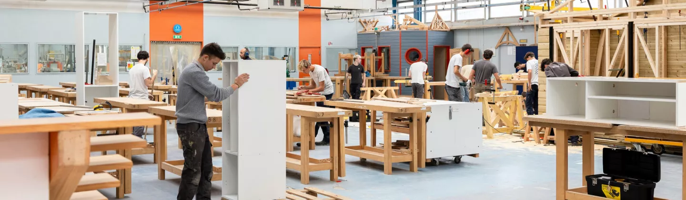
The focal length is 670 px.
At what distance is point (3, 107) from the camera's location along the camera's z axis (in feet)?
18.0

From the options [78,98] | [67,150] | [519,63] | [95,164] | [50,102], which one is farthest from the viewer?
[519,63]

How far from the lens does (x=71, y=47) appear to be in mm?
18266

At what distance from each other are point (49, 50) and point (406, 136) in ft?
35.9

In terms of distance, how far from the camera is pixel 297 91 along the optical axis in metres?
10.2

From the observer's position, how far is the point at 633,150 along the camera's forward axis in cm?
573

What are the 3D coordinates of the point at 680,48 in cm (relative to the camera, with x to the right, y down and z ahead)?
(488, -75, 974)

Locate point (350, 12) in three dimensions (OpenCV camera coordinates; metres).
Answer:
(0.27, -2.96, 22.73)

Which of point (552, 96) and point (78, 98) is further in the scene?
point (78, 98)

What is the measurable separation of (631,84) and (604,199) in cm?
106

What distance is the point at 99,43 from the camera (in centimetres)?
1836

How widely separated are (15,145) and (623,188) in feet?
15.0

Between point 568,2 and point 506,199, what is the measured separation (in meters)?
5.28

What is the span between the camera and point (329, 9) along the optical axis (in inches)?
837

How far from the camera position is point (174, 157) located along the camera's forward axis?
9.27 m

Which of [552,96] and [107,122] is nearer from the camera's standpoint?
[107,122]

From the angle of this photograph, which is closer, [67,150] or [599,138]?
[67,150]

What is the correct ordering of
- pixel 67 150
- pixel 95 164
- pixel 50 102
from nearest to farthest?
pixel 67 150, pixel 95 164, pixel 50 102

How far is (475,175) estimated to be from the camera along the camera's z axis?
793 centimetres

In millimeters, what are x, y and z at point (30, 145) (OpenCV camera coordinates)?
(-1199, 176, 2584)

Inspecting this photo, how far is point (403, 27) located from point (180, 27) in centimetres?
698

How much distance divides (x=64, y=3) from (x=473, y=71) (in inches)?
460

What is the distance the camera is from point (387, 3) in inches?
990
